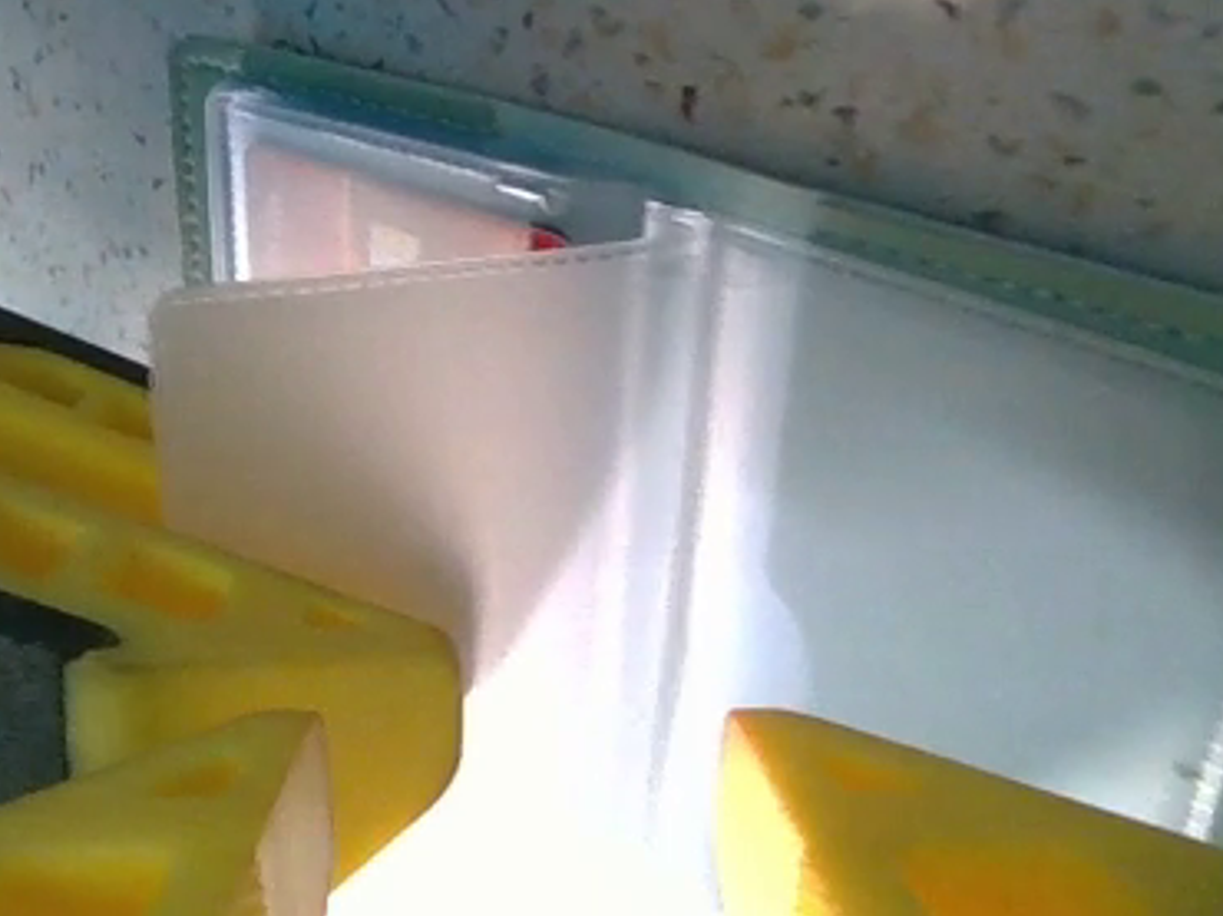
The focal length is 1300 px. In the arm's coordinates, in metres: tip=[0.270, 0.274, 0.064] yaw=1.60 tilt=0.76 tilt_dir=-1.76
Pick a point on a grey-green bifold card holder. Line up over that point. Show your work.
Grey-green bifold card holder: pixel (709, 438)
Spot straight below the gripper: (850, 537)
Gap right in the picture ≈ -0.017 m
Gap up in the picture ≈ 0.006 m
Picture right, in the arm's axes = (cos(yaw), sin(yaw)) = (cos(1.60), sin(1.60)) = (-0.029, 1.000)
Picture up, in the arm's axes = (-sin(yaw), cos(yaw)) = (-1.000, -0.029)
Move = gap right · picture right + gap up · picture up = -0.017 · (-0.029, 1.000) + 0.006 · (-1.000, -0.029) = (-0.006, -0.017) m
New position = tip + move = (0.270, 0.274) + (-0.006, -0.017) = (0.264, 0.257) m
Length of the move = √((-0.006)² + (-0.017)²) = 0.018 m
Lined up before moving (within 0.02 m)? 0.018 < 0.02, so yes
